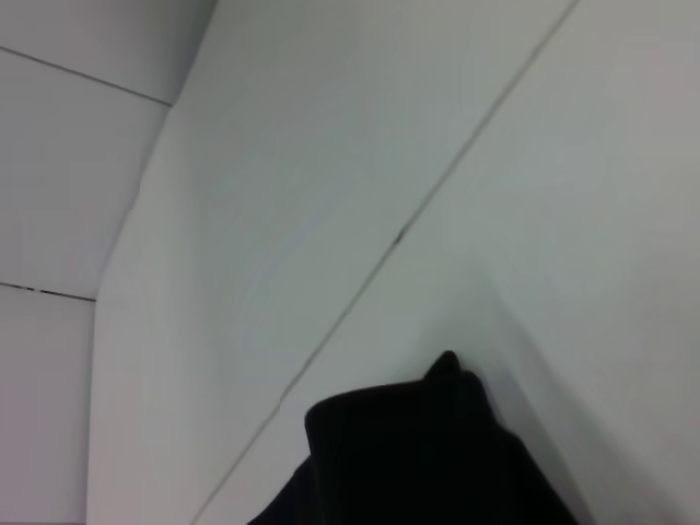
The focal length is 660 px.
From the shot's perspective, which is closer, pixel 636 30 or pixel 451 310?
pixel 636 30

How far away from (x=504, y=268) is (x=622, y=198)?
0.203ft

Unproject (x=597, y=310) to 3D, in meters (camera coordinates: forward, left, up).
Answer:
(0.243, -0.088, -0.016)

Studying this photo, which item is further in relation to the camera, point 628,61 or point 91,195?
point 91,195

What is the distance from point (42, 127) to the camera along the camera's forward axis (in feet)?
2.964

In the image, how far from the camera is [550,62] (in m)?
0.293

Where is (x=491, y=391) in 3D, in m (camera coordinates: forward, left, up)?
(0.281, -0.057, -0.053)

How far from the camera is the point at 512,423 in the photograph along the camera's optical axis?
0.878 ft

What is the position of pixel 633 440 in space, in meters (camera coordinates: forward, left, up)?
(0.220, -0.091, -0.058)

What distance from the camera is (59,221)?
101.2cm

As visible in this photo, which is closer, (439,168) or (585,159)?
(585,159)

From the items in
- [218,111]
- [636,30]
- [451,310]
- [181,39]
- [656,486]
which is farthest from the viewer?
[181,39]

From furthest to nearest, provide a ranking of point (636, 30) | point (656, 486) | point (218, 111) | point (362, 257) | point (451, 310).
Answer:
point (218, 111), point (362, 257), point (451, 310), point (636, 30), point (656, 486)

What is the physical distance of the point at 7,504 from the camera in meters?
0.852

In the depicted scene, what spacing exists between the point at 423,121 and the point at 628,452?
0.698 feet

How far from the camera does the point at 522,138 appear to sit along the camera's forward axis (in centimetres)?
29.8

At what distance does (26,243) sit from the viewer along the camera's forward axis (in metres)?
1.023

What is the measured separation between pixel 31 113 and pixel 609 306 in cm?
85.8

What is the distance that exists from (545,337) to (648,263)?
5.1 cm

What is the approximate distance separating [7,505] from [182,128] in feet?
1.747

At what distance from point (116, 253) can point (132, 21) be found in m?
0.384

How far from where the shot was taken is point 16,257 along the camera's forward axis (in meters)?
1.037

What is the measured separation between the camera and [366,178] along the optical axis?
0.414m
